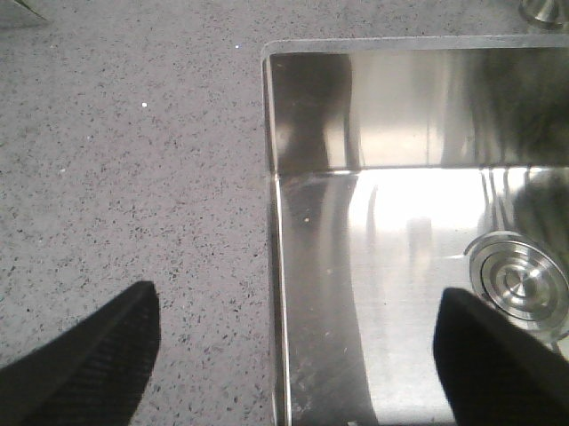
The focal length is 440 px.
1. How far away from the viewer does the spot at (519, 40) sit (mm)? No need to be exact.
Maybe 440 millimeters.
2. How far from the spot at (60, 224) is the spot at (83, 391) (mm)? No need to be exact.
My estimate is 253 millimeters.
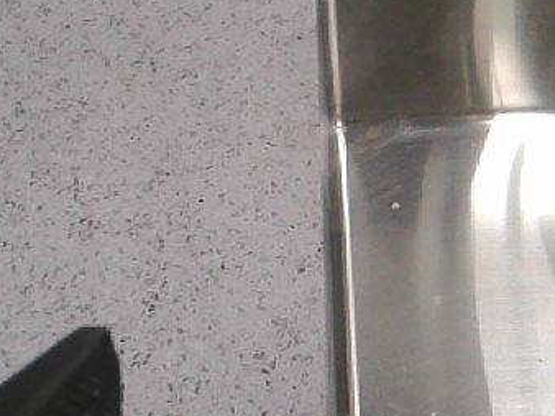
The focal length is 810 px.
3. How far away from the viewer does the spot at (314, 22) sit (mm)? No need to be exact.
Maybe 361 millimeters.
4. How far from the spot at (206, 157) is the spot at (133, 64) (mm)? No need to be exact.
My estimate is 59 millimeters.
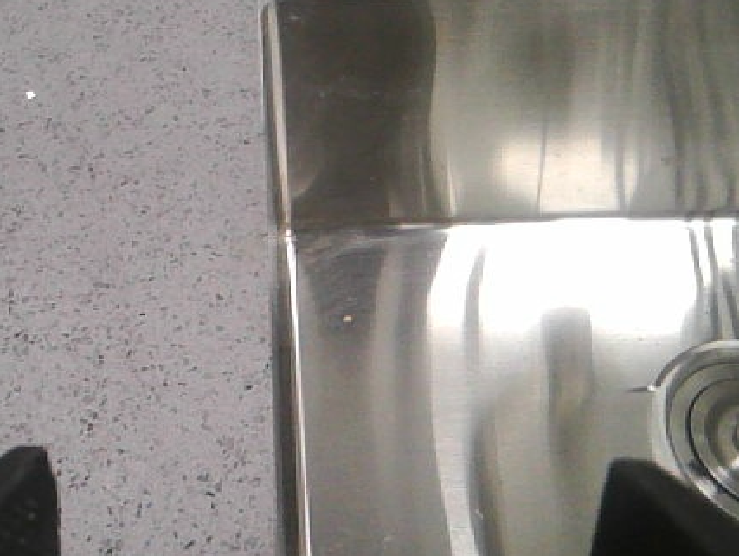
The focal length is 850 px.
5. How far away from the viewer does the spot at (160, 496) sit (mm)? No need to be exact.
Maybe 266 millimeters.
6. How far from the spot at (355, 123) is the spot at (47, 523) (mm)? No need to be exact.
My estimate is 372 millimeters.
